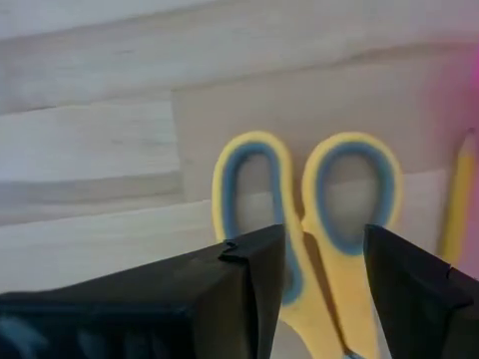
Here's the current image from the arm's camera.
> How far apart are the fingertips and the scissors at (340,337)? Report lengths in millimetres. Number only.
49
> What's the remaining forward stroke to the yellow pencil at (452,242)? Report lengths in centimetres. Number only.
2.0
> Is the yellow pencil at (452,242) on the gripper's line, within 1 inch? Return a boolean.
False
